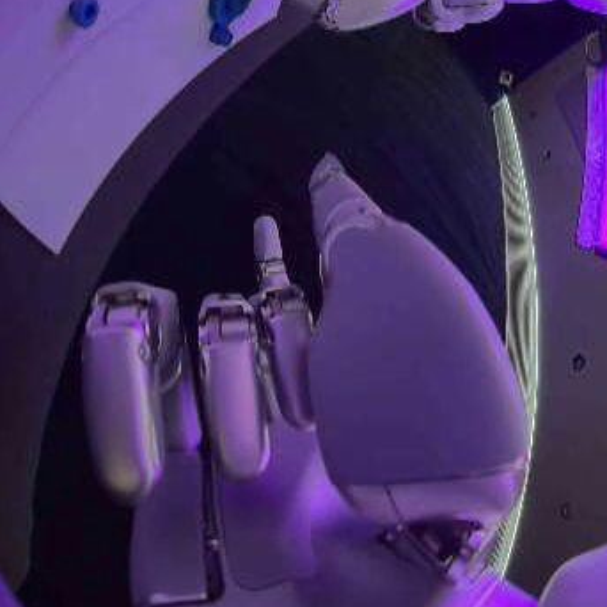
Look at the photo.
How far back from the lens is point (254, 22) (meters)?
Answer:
Somewhere near 0.233 m.
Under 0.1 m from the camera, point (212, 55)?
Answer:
no
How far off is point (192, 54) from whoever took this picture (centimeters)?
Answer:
Its depth is about 17.5 cm.
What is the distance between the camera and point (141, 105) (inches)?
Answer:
Close to 6.2 in.
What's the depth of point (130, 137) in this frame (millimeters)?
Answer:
Maybe 170 mm.
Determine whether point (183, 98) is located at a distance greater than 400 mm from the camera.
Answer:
no
